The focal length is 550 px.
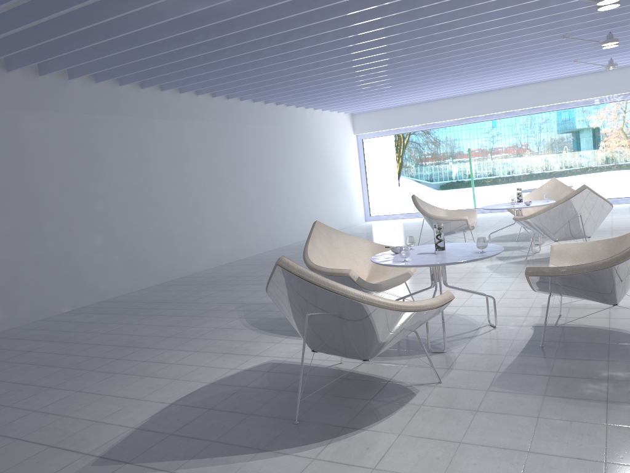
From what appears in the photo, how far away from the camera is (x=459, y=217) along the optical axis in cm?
635

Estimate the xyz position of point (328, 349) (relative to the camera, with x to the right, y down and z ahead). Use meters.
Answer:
(0.06, 0.55, 2.65)

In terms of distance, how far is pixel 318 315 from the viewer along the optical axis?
8.12ft

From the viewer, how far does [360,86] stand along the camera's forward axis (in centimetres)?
879

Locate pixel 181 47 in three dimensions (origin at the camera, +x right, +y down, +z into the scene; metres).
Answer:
(-1.26, -1.78, 5.15)

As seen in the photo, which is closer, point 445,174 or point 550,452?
point 550,452

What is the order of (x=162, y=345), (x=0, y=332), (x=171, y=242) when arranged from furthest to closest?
(x=171, y=242) → (x=0, y=332) → (x=162, y=345)

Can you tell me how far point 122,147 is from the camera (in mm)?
6531

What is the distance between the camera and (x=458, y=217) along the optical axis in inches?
250

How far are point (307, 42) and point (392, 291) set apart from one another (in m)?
2.72

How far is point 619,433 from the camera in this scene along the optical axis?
81.1 inches

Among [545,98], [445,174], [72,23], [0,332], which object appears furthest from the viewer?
[445,174]

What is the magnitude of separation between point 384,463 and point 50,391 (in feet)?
7.30

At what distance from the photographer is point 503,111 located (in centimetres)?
1080

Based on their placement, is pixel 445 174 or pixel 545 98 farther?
pixel 445 174

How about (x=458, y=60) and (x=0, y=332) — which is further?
(x=458, y=60)

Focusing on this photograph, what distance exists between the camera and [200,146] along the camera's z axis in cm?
776

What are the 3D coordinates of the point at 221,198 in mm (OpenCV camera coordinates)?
(-1389, -573, 8128)

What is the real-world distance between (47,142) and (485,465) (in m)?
5.35

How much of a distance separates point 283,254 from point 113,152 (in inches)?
119

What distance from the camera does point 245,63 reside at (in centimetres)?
608

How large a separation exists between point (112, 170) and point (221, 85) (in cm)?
204

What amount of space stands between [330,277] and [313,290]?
4.34 feet
